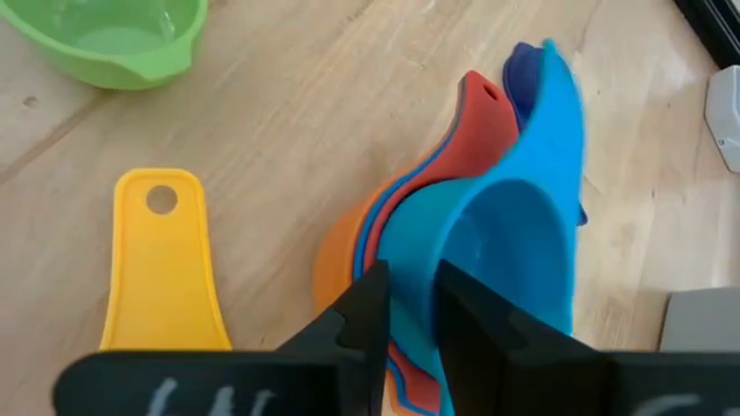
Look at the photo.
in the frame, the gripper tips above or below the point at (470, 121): below
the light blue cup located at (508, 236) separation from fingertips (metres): 0.06
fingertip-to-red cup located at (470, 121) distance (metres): 0.08
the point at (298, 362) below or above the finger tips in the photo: below
